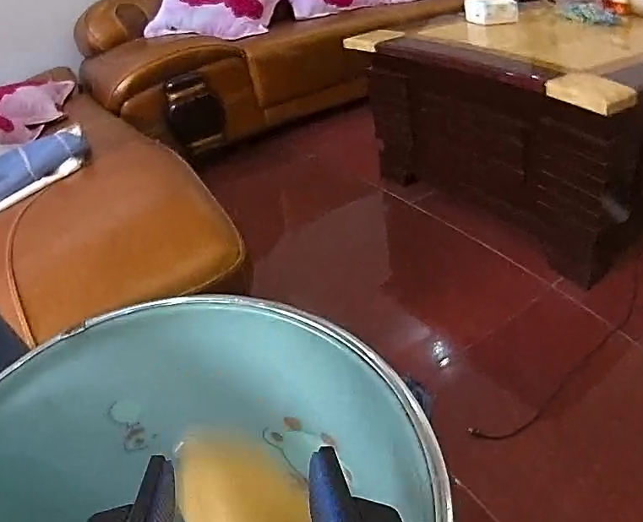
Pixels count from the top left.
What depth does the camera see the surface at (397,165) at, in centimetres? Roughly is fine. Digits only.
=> 150
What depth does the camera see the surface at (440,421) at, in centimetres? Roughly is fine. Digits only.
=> 87
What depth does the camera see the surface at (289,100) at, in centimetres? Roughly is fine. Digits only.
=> 191
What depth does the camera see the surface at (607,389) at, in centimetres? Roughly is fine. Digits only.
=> 85
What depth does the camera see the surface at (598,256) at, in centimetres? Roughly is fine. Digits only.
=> 103
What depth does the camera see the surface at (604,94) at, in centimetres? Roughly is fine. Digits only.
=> 83
